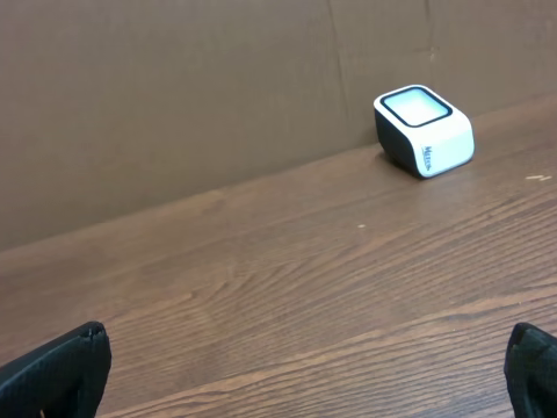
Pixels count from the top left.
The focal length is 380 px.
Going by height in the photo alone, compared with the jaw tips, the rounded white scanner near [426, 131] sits higher.
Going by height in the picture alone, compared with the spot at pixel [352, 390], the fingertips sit higher.
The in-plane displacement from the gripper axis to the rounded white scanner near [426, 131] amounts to 15.6 centimetres to the right and 4.8 centimetres down.
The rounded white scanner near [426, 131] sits 43.1 centimetres from the gripper's fingertips.
